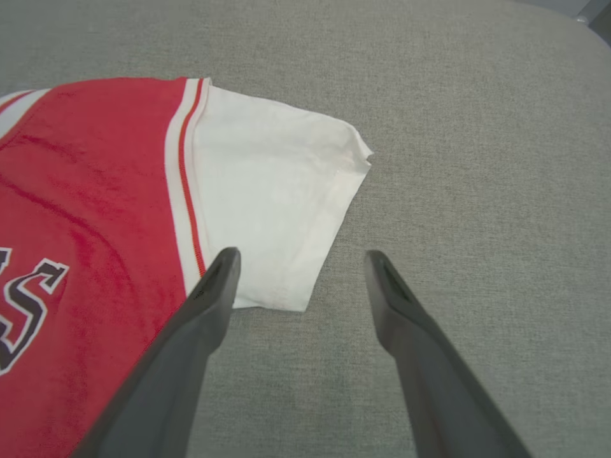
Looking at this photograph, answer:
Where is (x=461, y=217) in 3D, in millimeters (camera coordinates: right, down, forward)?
(99, -7, 204)

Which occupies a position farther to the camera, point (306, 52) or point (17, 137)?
point (306, 52)

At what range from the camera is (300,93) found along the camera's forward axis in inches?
8.80

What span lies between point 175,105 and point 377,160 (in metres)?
0.14

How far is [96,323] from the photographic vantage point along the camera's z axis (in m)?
0.16

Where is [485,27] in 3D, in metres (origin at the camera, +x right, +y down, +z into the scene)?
(0.159, -0.178, 0.275)

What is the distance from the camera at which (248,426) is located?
15.8 cm

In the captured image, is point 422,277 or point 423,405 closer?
point 423,405

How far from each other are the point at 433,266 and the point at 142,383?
0.567ft

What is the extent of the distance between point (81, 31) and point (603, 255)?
41.1 centimetres

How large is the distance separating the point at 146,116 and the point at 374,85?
6.31 inches

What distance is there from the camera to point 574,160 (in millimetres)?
231

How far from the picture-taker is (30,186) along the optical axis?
0.18 m

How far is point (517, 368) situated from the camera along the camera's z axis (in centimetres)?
18.0

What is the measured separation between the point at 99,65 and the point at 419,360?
274 mm

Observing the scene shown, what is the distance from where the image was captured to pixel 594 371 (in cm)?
18.5

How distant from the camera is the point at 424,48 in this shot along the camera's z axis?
253mm

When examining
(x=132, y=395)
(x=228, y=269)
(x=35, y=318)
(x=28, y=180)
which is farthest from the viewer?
(x=28, y=180)

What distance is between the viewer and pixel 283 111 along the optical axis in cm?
19.9

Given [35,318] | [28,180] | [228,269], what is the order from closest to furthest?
[228,269] < [35,318] < [28,180]

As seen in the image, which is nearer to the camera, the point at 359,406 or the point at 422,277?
the point at 359,406

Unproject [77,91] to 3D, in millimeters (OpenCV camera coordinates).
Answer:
(-141, -86, 183)

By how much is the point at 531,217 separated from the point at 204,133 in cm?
21.9
